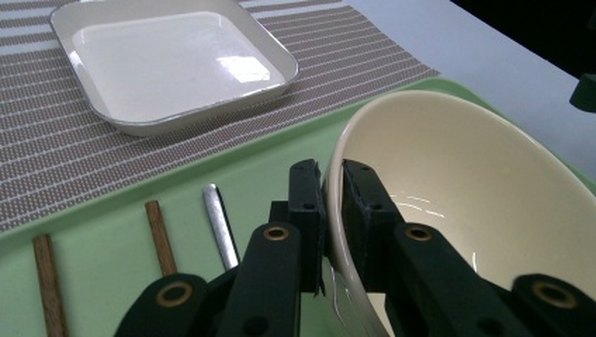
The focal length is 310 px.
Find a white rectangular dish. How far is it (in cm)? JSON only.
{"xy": [179, 59], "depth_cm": 24.7}
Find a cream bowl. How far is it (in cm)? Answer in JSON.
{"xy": [477, 183], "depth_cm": 17.4}
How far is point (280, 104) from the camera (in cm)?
24.0
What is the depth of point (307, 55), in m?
0.291
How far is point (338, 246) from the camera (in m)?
0.082
